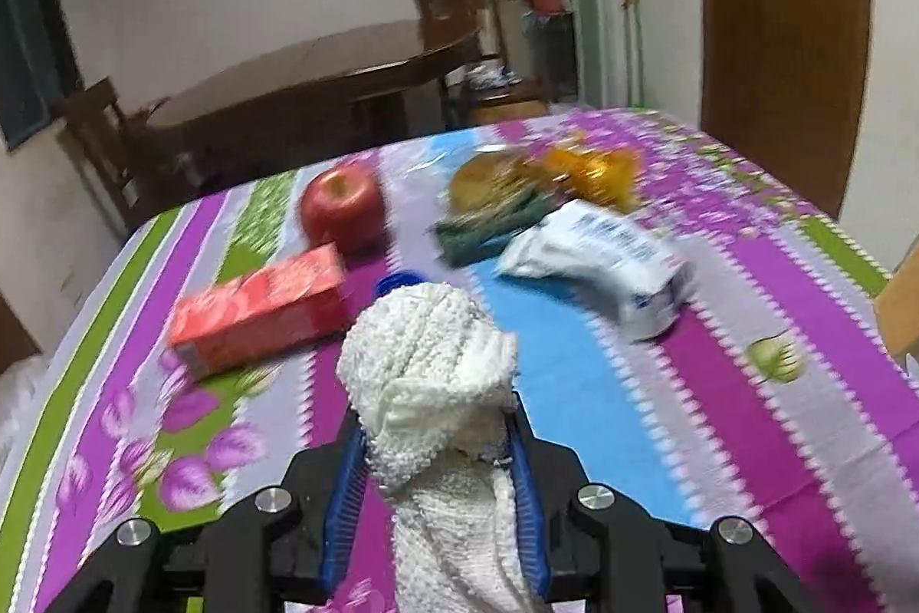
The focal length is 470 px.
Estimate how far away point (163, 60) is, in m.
1.811
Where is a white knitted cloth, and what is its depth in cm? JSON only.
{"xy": [425, 367], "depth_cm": 9.5}
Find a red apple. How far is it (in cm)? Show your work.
Location: (340, 204)
Endpoints: (301, 223), (382, 196)
Size in pixels = sqrt((382 - 301)^2 + (223 - 196)^2) = 85 px
Actual size ≈ 7.0 cm
Depth = focal length * actual size / size in pixels = 470 * 7.0 / 85 = 38.7 cm
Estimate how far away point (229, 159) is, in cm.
125.0
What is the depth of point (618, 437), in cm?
21.9
